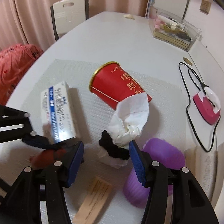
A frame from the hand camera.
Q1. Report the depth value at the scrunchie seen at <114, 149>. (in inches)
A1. 4.7 inches

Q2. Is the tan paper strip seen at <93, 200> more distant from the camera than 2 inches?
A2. yes

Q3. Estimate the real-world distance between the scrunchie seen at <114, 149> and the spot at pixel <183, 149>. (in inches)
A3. 5.5 inches

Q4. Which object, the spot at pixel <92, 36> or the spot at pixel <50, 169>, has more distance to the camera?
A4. the spot at pixel <92, 36>

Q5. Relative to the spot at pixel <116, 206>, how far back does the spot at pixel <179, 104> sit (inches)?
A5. 3.6 inches

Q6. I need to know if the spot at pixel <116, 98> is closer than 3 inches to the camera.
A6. no

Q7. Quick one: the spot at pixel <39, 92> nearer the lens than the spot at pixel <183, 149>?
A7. no

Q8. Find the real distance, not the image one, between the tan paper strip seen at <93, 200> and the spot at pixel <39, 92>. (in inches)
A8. 9.1 inches

